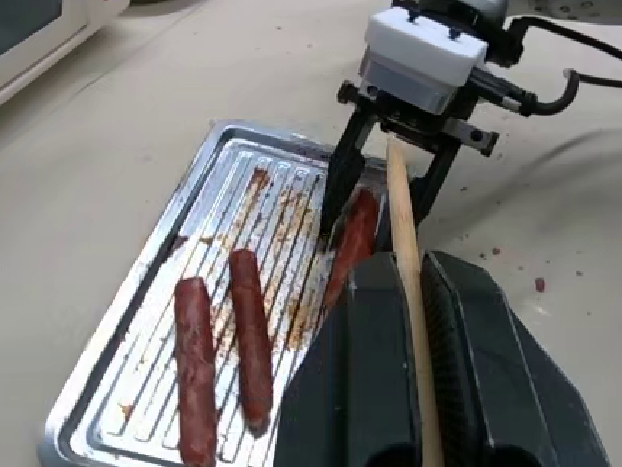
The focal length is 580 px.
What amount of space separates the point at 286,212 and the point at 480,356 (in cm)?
28.5

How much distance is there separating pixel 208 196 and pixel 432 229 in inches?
5.42

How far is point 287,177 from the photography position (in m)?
0.367

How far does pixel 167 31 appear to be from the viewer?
49.1 centimetres

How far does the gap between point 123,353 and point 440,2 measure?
23.3cm

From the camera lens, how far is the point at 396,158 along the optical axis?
17.7 cm

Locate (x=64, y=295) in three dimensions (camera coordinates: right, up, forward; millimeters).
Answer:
(-126, -32, 305)

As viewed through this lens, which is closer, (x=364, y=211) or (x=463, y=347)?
(x=463, y=347)

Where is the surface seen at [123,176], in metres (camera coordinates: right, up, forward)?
(-0.116, 0.036, 0.369)

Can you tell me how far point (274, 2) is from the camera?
1.764 feet

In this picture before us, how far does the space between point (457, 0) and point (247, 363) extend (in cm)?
20.5

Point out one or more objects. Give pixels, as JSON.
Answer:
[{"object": "skewer", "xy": [415, 306]}]

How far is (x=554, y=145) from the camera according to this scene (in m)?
0.407

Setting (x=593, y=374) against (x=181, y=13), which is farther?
(x=181, y=13)

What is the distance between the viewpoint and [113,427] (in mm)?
256

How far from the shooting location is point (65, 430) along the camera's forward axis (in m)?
0.255

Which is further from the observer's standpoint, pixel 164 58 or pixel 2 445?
pixel 164 58

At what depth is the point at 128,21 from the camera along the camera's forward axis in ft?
1.630
